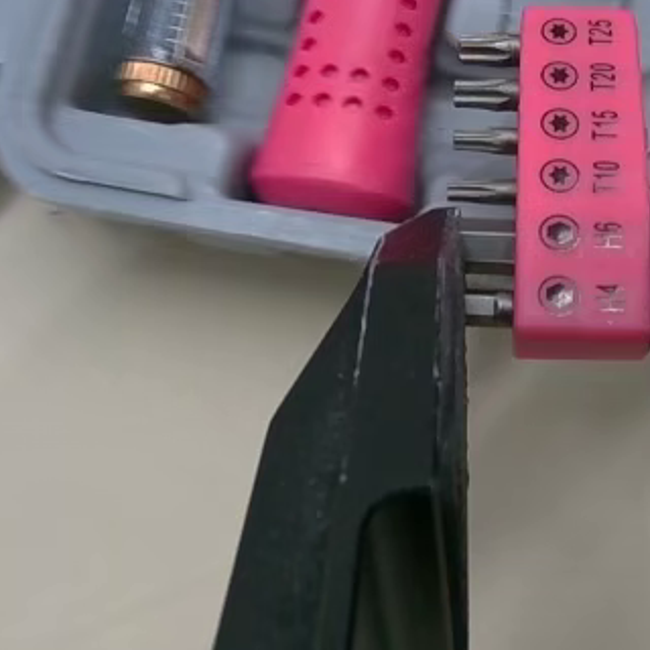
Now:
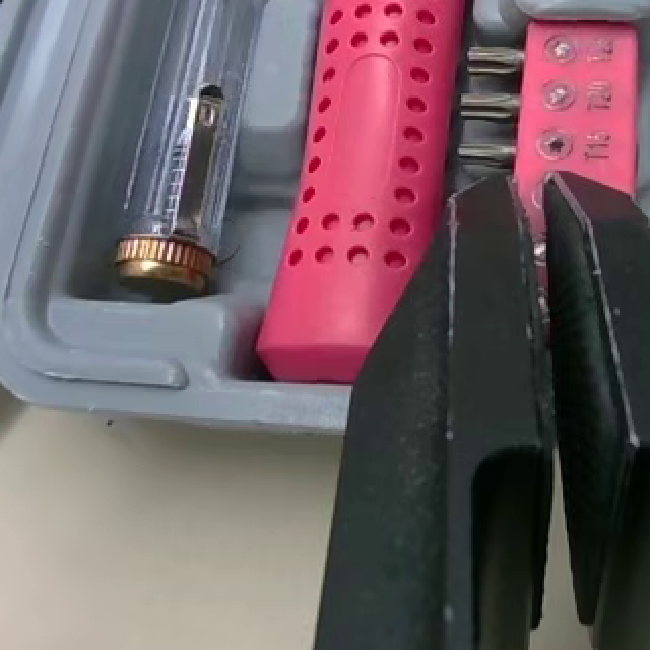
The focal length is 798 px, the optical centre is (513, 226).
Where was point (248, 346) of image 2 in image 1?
[245, 171]
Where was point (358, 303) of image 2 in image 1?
[350, 146]
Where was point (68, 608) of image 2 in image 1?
[54, 384]
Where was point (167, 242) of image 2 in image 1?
[168, 69]
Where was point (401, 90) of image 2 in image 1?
out of view
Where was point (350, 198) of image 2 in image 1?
[348, 52]
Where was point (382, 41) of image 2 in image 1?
out of view
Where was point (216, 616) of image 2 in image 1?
[193, 401]
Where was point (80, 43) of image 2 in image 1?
out of view
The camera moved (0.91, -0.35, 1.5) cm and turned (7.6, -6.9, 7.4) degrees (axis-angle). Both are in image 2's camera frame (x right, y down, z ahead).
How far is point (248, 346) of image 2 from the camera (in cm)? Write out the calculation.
Match in image 1: (245, 171)
Lens distortion: small
Corrected for the turn = (245, 171) rotated by (-7.6, 6.9, -7.4) degrees = (350, 305)
Parallax in x = 350 − 248 = 102 px
Pixels from centre = 350 − 513 = -163 px
Depth = (focal length × move right − pixels from centre × move ahead) / parallax = (798 × 0.91 − (-163) × 1.5) / 102 = (726.18 − (-244.5)) / 102 = 970.68 / 102 = 9.5 cm
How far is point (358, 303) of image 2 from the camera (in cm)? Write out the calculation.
Match in image 1: (350, 146)
Lens distortion: small
Corrected for the turn = (350, 146) rotated by (-7.6, 6.9, -7.4) degrees = (446, 267)
Parallax in x = 446 − 358 = 88 px
Pixels from centre = 446 − 513 = -67 px
Depth = (focal length × move right − pixels from centre × move ahead) / parallax = (798 × 0.91 − (-67) × 1.5) / 88 = (726.18 − (-100.5)) / 88 = 826.68 / 88 = 9.4 cm
